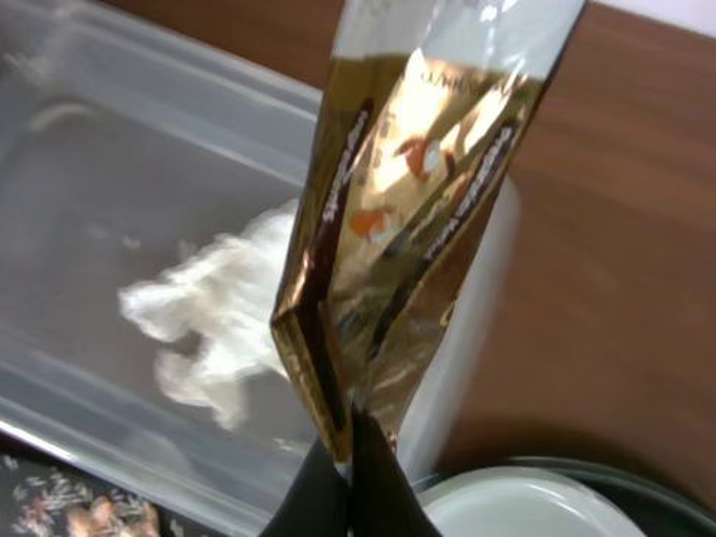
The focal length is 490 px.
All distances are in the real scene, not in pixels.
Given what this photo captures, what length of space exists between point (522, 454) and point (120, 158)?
323 mm

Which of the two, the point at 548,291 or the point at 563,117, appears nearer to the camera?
the point at 548,291

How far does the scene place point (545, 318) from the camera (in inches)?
12.45

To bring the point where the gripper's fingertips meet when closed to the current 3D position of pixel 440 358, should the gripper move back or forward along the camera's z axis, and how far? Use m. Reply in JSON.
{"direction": "forward", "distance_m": 0.213}

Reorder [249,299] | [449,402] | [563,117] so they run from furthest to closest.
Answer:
[563,117], [449,402], [249,299]

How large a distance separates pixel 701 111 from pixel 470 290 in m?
0.221

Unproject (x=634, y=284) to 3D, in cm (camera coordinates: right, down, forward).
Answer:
(18.5, 1.0, 32.3)

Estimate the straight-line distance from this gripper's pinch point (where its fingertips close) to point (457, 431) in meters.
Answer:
0.224

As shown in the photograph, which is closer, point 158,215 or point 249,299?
point 249,299

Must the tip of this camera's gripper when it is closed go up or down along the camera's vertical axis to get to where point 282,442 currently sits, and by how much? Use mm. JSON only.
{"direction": "down", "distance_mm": 69}

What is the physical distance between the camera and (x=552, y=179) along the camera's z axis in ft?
1.104

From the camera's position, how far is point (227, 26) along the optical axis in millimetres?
352

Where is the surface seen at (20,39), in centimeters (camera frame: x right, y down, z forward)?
(-21.0, -14.2, 29.7)

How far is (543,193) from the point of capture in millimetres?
334

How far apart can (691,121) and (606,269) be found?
13.3 centimetres

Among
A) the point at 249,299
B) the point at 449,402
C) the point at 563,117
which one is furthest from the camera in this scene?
the point at 563,117

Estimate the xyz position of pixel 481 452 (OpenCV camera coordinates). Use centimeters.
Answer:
(7.6, 11.3, 29.7)

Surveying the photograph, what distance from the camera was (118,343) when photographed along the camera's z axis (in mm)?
298

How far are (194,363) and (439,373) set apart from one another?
15.0 cm

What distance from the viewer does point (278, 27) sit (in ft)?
1.158

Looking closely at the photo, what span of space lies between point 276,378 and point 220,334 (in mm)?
45

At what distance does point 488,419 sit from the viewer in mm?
302

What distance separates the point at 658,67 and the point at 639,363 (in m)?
0.219

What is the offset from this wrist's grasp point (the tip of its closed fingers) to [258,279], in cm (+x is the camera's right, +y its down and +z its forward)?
(-5.7, -2.7, 18.8)

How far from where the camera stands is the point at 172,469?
0.285 metres

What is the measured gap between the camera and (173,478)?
284 millimetres
